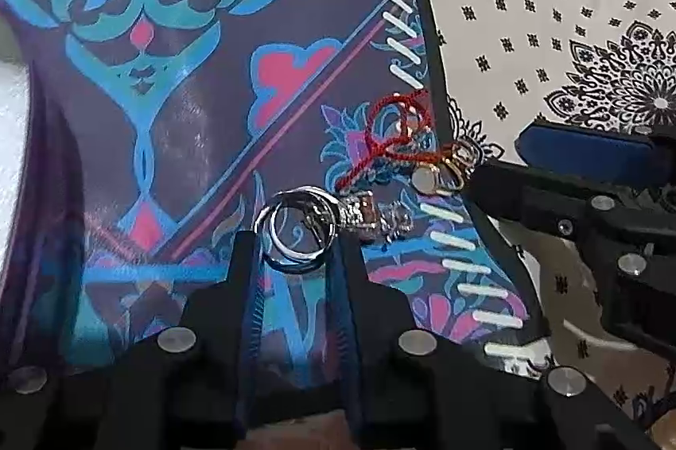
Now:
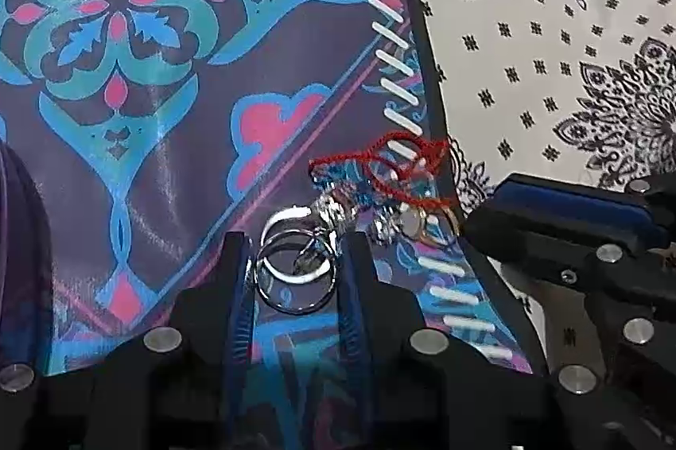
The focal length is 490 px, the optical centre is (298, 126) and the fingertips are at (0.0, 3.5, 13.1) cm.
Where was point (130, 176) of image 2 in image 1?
[155, 110]
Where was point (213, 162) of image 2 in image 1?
[233, 101]
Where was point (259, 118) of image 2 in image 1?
[276, 64]
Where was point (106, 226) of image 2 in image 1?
[130, 157]
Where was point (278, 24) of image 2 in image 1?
out of view
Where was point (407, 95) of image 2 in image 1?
[411, 54]
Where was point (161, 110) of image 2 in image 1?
[185, 52]
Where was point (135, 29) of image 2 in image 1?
out of view
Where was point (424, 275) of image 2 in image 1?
[425, 220]
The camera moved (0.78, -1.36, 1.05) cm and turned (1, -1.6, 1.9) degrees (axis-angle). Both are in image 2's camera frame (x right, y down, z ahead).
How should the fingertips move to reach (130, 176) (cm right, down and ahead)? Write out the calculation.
Same point in image 1: (155, 110)
Lens distortion: small
Without the rotation = (155, 110) rotated by (-1, 1.6, -1.9) degrees = (169, 123)
Parallax in y = 123 − 176 = -53 px
Pixels from centre = 123 − 126 = -3 px
Depth = (focal length × move down − pixels from centre × move ahead) ÷ parallax = (490 × (-1.36) − (-3) × 1.05) ÷ (-53) = (-666.4 − (-3.15)) ÷ (-53) = -663.25 ÷ (-53) = 12.5 cm
Right of the camera ≈ -4.5 cm
Down from the camera ≈ 1.3 cm
From the fingertips = (right, down, depth) − fingertips = (-4.5, 1.3, 12.5) − (0.0, 3.5, 13.1) = (-4.5, -2.2, -0.6) cm
If I closed now, would that point be between the fingertips? no
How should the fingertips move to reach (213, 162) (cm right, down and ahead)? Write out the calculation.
Same point in image 1: (233, 101)
Lens distortion: small
Without the rotation = (233, 101) rotated by (-1, 1.6, -1.9) degrees = (246, 112)
Parallax in y = 112 − 162 = -50 px
Pixels from centre = 112 − 126 = -14 px
Depth = (focal length × move down − pixels from centre × move ahead) ÷ parallax = (490 × (-1.36) − (-14) × 1.05) ÷ (-50) = (-666.4 − (-14.7)) ÷ (-50) = -651.7 ÷ (-50) = 13.0 cm
Right of the camera = (x − centre x) × depth ÷ focal length = (213 − 298) × 13.0 ÷ 490 = -2.3 cm
Down from the camera = (y − centre y) × depth ÷ focal length = (162 − 126) × 13.0 ÷ 490 = 1.0 cm
From the fingertips = (right, down, depth) − fingertips = (-2.3, 1.0, 13.0) − (0.0, 3.5, 13.1) = (-2.3, -2.5, -0.1) cm
If I closed now, would that point be between the fingertips? no
